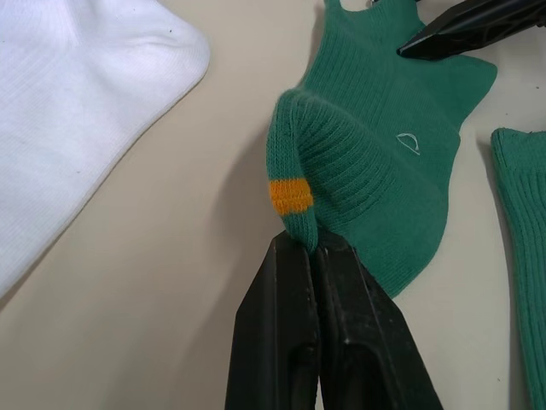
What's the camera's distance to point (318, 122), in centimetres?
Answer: 9.2 centimetres.
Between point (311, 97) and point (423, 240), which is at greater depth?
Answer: Point (423, 240).
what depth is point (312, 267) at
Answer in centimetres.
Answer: 7.7 centimetres.
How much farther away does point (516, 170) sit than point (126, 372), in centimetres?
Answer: 6.6 centimetres.
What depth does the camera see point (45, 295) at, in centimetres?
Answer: 9.5 centimetres.
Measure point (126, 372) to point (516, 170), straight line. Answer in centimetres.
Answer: 18.0 centimetres.
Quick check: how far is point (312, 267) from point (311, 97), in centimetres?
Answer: 4.6 centimetres.
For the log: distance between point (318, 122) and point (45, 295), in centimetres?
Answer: 9.2 centimetres.
